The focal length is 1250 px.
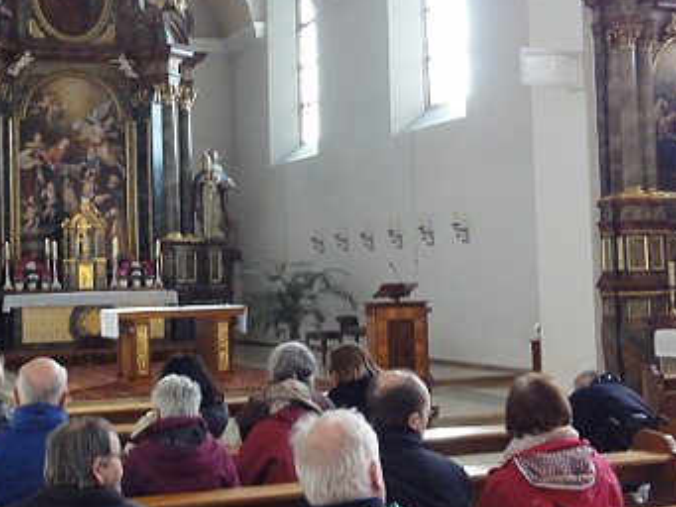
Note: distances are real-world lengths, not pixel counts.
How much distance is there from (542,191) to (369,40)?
570 cm

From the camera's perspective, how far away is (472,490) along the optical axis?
5.10 meters

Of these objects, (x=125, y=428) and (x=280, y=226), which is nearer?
(x=125, y=428)

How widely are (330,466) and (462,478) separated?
4.25ft

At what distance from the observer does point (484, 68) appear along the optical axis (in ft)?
47.0

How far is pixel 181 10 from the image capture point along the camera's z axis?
17544 mm

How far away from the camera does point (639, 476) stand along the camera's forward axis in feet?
16.7

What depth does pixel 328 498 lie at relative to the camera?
2.88m

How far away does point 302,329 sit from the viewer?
59.0ft

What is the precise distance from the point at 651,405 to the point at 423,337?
4.08 meters

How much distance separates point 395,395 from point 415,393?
2.5 inches

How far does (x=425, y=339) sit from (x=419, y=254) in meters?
3.58

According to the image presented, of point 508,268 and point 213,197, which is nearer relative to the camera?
point 508,268

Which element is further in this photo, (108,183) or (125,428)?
(108,183)

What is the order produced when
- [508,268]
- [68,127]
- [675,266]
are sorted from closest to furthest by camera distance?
[675,266] < [508,268] < [68,127]

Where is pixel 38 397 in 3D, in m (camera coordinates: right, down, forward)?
(-1.15, 0.55, 4.75)

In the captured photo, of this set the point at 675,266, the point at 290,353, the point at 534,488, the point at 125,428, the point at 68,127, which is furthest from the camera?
the point at 68,127

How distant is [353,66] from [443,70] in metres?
1.69

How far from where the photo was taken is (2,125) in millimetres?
16958

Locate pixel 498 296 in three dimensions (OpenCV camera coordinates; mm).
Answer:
(1783, 470, 14169)

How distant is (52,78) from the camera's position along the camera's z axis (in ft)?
56.3

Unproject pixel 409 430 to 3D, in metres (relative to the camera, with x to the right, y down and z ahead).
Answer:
(0.22, 0.56, 4.01)

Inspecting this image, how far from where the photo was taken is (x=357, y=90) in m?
17.2
